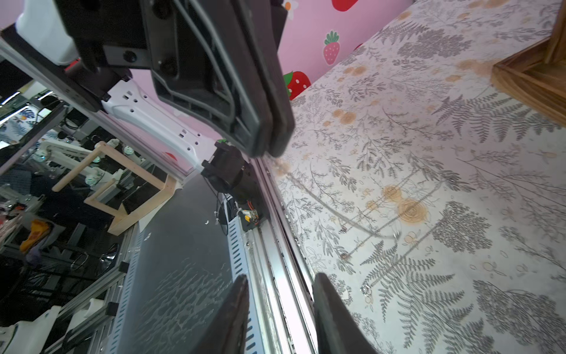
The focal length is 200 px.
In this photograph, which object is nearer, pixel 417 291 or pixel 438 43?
pixel 417 291

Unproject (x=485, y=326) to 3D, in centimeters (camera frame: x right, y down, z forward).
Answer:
(21.9, 15.1, 21.0)

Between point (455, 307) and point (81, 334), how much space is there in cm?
83.6

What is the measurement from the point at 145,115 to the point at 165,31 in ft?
1.13

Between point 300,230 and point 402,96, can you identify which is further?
point 402,96

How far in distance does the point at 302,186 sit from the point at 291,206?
4.8cm

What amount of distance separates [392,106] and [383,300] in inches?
14.36

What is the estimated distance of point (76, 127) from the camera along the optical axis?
2.333 ft

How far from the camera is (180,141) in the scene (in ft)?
1.26

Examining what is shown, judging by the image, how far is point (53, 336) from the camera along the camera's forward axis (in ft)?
1.99

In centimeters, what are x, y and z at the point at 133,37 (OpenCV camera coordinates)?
(-6.6, -5.8, 9.0)

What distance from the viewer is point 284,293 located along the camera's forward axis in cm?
33.7

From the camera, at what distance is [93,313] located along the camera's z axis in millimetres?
561

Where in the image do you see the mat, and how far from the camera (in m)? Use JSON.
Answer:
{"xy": [337, 211], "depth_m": 0.370}

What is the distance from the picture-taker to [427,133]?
14.32 inches

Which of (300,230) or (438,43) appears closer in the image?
(300,230)

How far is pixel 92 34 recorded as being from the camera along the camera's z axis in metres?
0.08

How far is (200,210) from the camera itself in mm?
587
